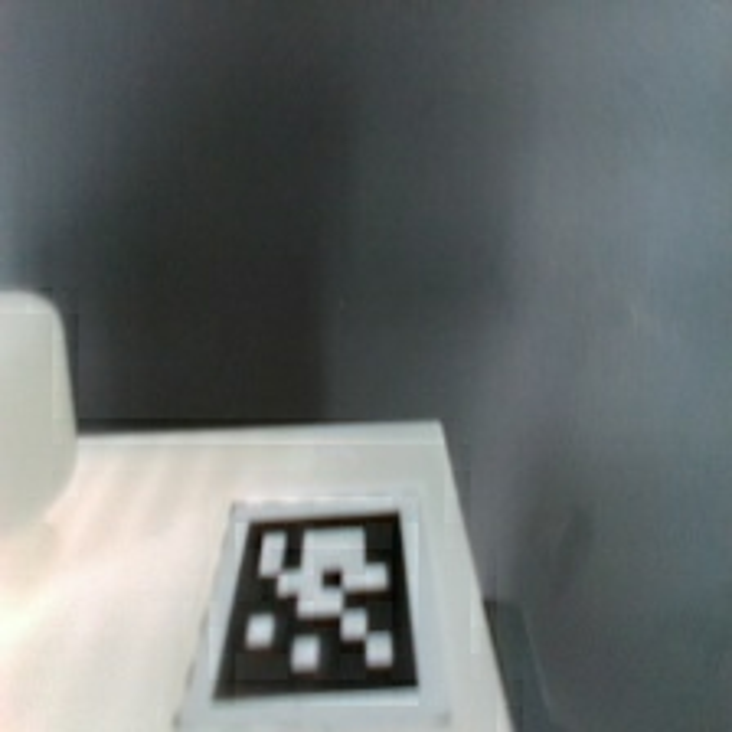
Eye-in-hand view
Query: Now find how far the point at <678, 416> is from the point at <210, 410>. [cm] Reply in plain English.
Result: Measured in 3D, the distance from the point at <210, 410> to the point at <678, 416> is 11.1cm.
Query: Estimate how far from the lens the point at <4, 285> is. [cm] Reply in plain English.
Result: The camera depth at the point at <4, 285> is 10.9cm.
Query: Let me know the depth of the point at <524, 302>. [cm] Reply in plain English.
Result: The depth of the point at <524, 302> is 11.8cm.
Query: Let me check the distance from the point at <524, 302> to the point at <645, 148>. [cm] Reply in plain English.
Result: A string stretched from the point at <524, 302> to the point at <645, 148> would measure 3.2cm.
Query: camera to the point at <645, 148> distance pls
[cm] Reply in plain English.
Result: In this image, the depth of the point at <645, 148> is roughly 11.5cm.
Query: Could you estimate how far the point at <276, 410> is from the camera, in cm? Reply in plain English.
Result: Measured from the camera, the point at <276, 410> is 11.8cm away.
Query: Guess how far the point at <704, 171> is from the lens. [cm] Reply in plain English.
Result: The camera depth at the point at <704, 171> is 11.7cm.
